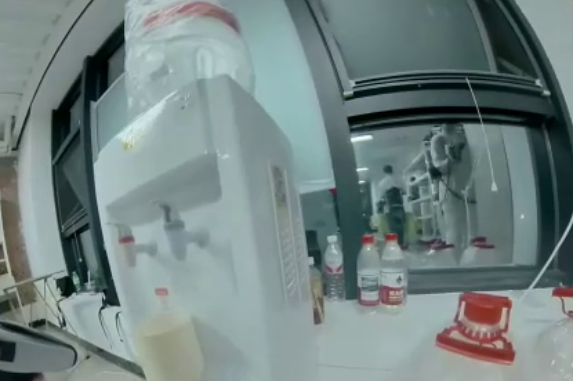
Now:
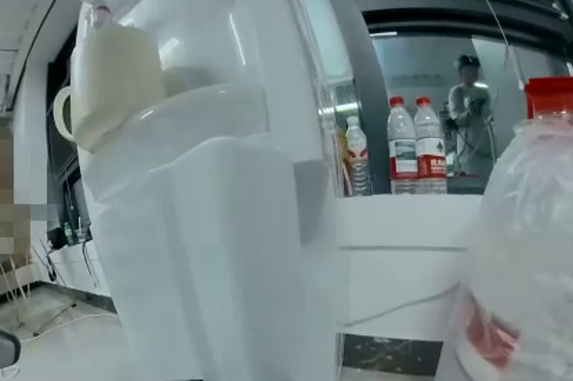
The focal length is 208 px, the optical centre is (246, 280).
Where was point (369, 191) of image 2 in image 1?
[343, 297]
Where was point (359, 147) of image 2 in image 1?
[336, 263]
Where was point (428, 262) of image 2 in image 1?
[375, 377]
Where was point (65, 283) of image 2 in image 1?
[76, 333]
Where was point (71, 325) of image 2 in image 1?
[86, 380]
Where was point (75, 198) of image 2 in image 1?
[82, 250]
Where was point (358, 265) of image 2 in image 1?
[324, 375]
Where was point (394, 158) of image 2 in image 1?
[360, 288]
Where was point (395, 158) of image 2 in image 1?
[361, 288]
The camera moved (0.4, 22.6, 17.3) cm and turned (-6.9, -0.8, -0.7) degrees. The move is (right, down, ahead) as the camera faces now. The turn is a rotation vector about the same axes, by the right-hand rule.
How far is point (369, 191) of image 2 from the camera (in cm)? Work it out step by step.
Match in image 1: (343, 297)
Lens distortion: too large to triangulate
Depth by eye ≈ 50.1 cm
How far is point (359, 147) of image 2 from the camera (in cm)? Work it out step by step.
Match in image 1: (336, 263)
Lens distortion: too large to triangulate
Depth by eye ≈ 46.1 cm
